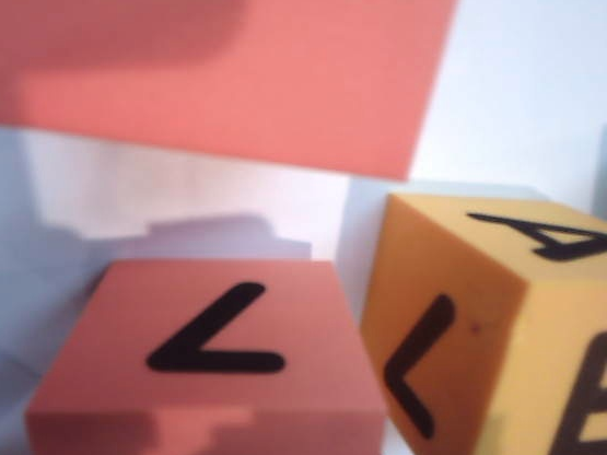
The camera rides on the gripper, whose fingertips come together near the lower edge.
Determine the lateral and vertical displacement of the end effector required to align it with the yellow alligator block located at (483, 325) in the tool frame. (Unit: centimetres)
4.8 cm right, then 2.3 cm up
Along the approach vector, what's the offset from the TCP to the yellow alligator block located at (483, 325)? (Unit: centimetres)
roughly 0.6 cm
